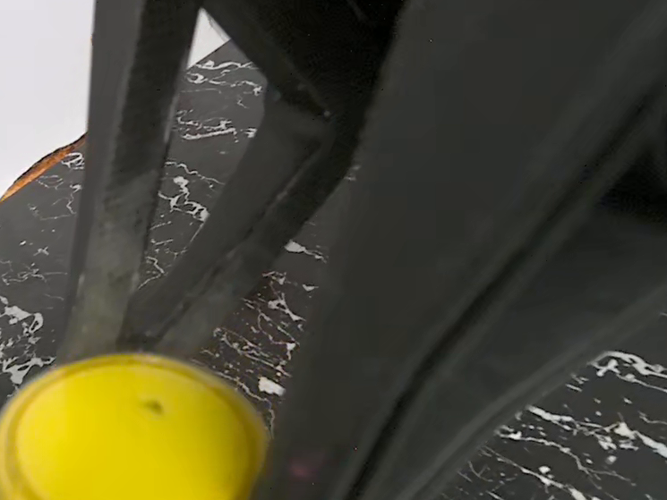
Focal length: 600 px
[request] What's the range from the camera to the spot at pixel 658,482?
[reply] 382 mm
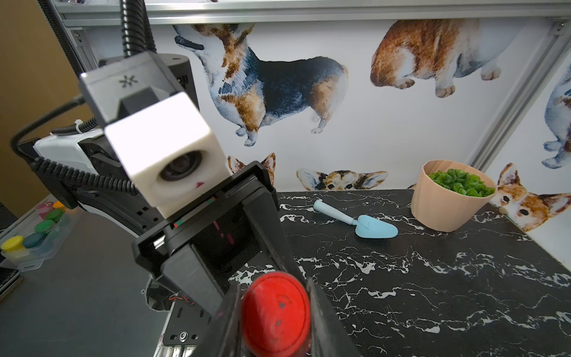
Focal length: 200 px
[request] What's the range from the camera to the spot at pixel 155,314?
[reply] 357 mm
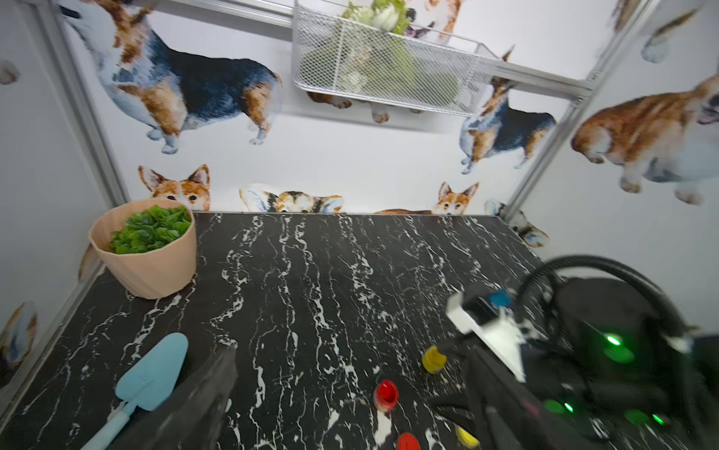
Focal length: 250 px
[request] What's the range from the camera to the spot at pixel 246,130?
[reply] 587 mm
